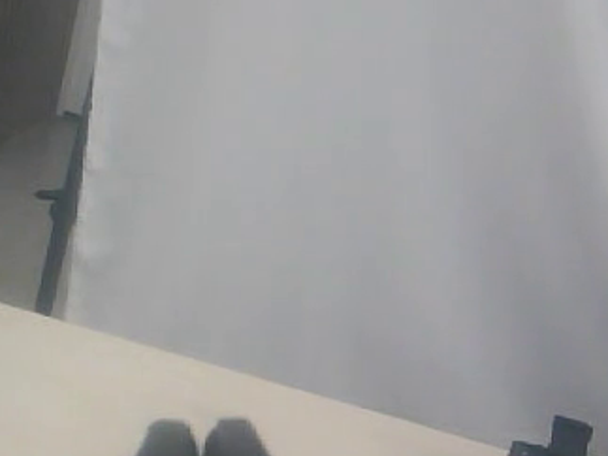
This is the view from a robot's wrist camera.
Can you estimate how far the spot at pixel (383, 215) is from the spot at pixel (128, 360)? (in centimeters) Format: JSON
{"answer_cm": 34.5}

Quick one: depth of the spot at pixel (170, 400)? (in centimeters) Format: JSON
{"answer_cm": 61.0}

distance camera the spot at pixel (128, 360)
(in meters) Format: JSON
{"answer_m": 0.643}

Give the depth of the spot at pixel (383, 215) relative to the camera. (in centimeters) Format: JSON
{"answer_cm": 90.5}

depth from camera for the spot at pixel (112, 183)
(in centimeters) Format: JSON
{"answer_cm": 88.2}

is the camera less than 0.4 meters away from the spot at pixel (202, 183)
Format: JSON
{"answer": false}

